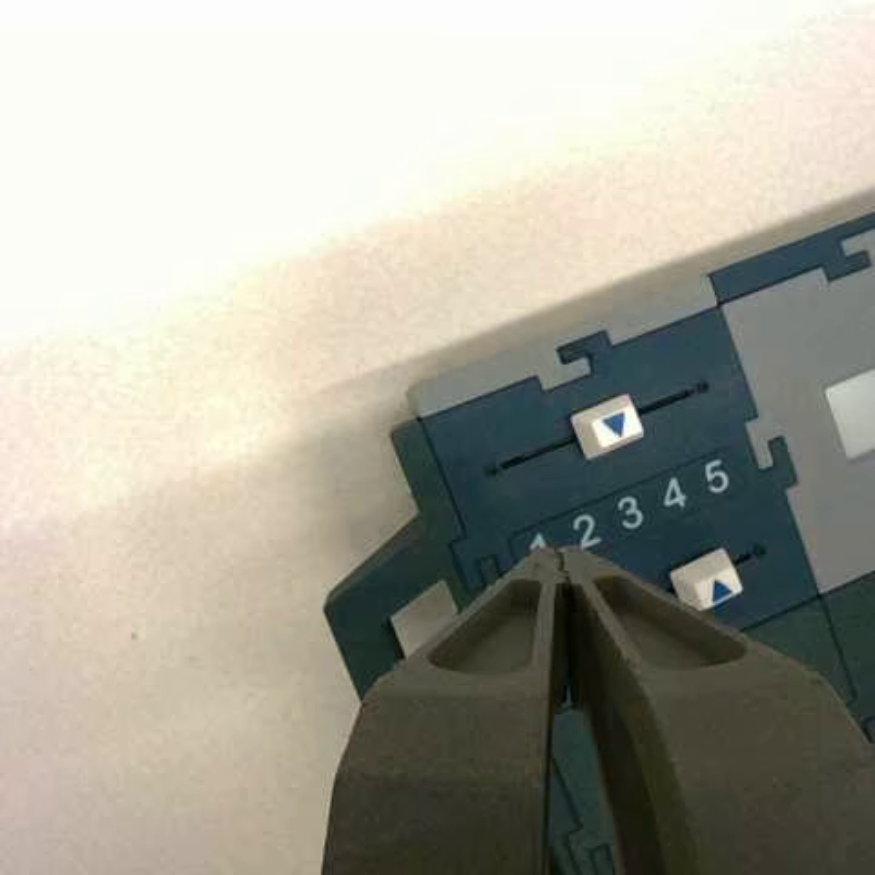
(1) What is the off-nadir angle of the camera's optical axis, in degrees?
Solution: 4°.
